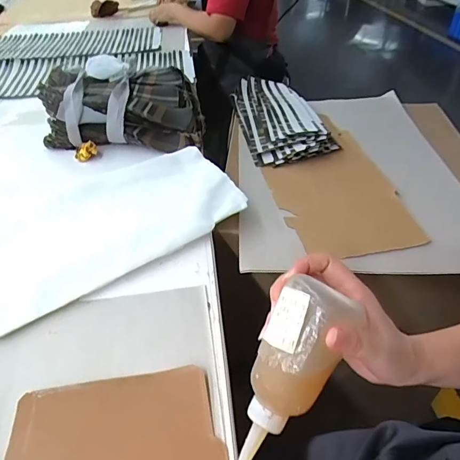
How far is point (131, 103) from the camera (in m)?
0.649
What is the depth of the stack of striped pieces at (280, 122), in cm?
77.9
